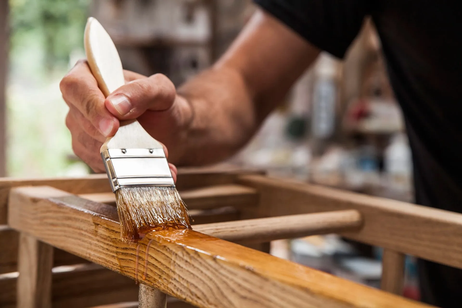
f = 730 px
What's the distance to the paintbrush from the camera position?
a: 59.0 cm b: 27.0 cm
a

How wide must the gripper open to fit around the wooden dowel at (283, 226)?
1.9 cm

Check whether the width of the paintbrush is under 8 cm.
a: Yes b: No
a

